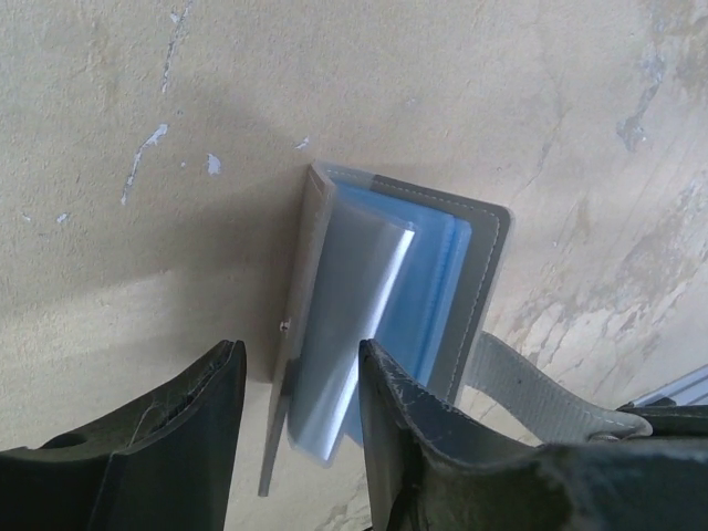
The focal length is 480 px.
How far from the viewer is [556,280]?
0.320 metres

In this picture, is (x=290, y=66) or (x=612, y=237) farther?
(x=612, y=237)

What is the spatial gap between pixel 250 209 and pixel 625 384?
0.410 metres

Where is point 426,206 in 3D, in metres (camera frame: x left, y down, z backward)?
(-0.026, -0.021, -0.173)

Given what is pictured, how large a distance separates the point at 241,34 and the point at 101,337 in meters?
0.118

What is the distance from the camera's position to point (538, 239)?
0.294 metres

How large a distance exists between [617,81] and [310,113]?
8.02 inches

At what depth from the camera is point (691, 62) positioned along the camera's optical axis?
32.0cm

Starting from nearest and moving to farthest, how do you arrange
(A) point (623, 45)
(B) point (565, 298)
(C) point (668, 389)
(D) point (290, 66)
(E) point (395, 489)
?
(E) point (395, 489), (D) point (290, 66), (A) point (623, 45), (B) point (565, 298), (C) point (668, 389)

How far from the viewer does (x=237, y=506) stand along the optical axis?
0.233m

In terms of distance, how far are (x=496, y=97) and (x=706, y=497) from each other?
0.755ft

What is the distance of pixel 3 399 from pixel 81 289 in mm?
47

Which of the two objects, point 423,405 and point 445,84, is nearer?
point 423,405

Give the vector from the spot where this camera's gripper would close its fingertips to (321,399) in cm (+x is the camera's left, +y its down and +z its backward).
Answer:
(-0.5, 2.2, -2.2)

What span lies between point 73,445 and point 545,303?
30.7 centimetres

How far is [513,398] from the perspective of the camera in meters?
0.152

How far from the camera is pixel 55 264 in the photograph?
15.1 centimetres

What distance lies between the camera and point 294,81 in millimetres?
176

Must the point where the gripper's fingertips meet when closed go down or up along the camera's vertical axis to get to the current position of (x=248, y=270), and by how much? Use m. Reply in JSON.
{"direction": "up", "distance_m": 0.024}

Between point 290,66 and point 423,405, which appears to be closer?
point 423,405

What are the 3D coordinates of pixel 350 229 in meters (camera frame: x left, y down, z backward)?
(0.002, -0.012, -0.161)

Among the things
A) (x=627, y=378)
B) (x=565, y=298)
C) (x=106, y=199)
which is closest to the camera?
(x=106, y=199)

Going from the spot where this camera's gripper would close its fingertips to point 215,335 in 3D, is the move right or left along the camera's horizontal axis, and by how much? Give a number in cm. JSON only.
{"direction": "left", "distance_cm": 4.1}

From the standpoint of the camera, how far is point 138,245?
16.4 centimetres

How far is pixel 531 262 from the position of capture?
29.8 centimetres

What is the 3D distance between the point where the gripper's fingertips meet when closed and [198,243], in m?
0.061

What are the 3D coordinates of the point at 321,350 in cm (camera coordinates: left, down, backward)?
(1.2, 3.0, -16.9)
